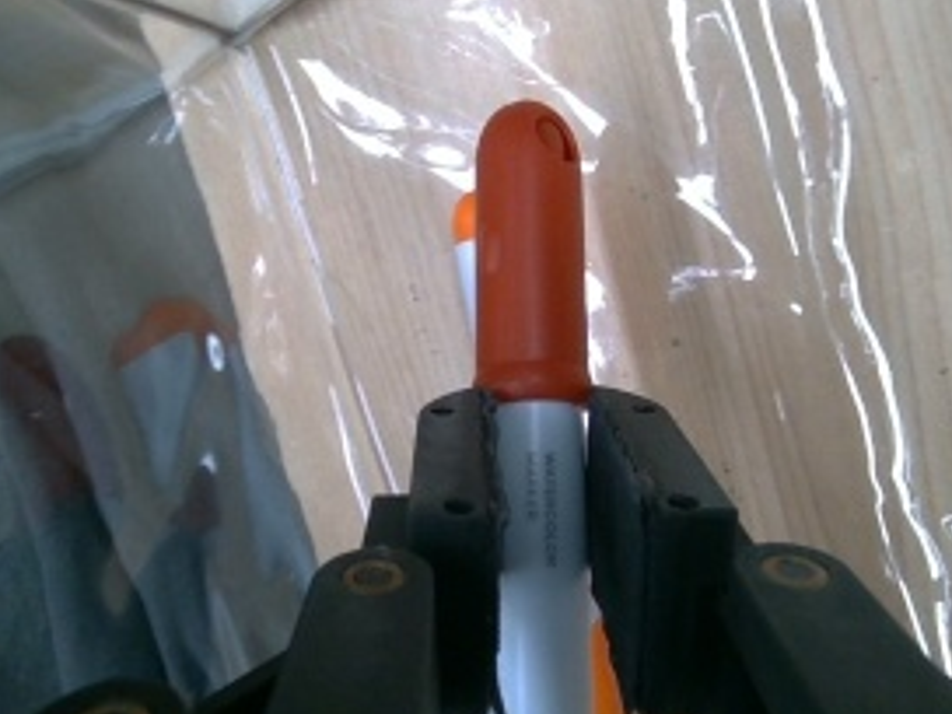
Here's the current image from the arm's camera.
[request] Before I do anything, I need to know how wide the orange cap near <530, 250> is. Give it in m. Answer in JSON.
[reply] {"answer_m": 0.017}
[request] Tell me the distance between the camera and the orange cap near <530, 250>. Give it in m. Answer in JSON.
[reply] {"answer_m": 0.119}
